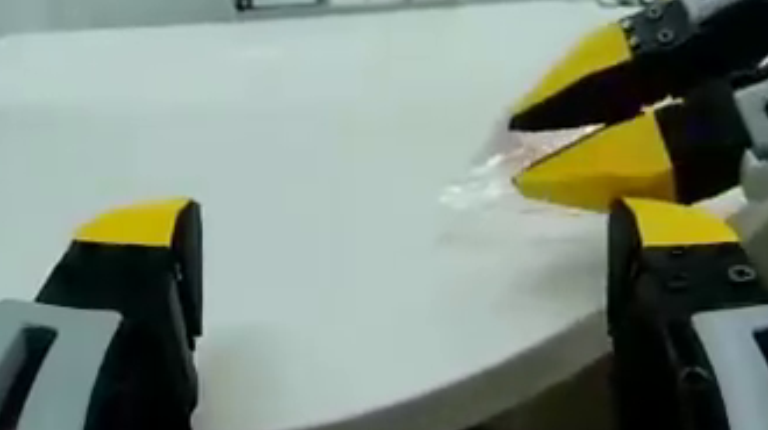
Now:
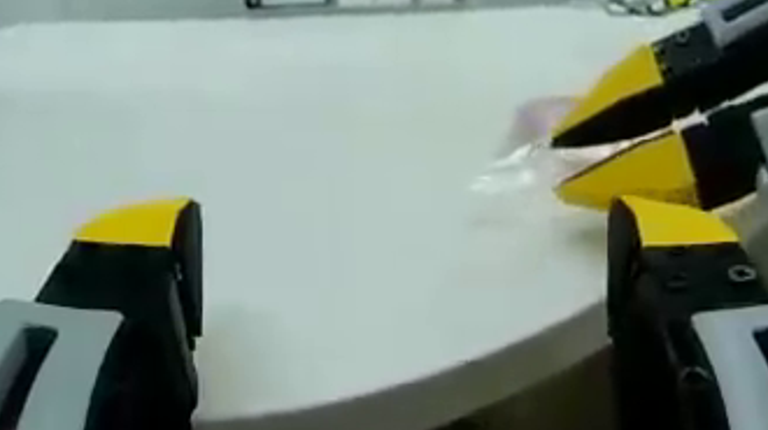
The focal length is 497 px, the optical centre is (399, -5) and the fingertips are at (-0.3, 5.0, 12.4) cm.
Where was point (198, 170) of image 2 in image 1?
[193, 175]
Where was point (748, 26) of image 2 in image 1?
[725, 2]
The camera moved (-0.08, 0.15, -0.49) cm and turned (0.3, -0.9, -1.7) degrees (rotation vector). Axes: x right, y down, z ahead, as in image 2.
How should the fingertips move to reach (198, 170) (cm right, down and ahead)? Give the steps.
Same point in image 1: (193, 175)
Lens distortion: too large to triangulate
Depth ≈ 21.1 cm
Right of the camera ≈ -9.5 cm
Down from the camera ≈ 8.3 cm
From the fingertips = (right, down, depth) - fingertips = (-9.5, 8.3, 21.1) - (-0.3, 5.0, 12.4) = (-9.2, 3.3, 8.7) cm
Would closing now pinch that exact spot? no
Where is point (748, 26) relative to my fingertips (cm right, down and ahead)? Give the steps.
Same point in image 1: (725, 2)
Lens distortion: too large to triangulate
Depth ≈ 13.6 cm
Right of the camera ≈ 11.6 cm
Down from the camera ≈ 1.0 cm
From the fingertips = (right, down, depth) - fingertips = (11.6, 1.0, 13.6) - (-0.3, 5.0, 12.4) = (11.9, -4.0, 1.2) cm
Would closing now pinch that exact spot? no
